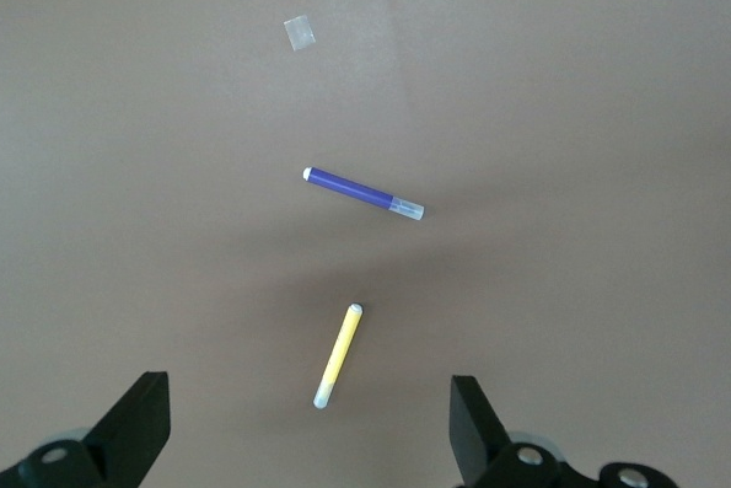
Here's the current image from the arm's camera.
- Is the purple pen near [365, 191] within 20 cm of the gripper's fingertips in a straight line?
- no
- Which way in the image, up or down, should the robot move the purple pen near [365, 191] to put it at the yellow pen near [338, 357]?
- down
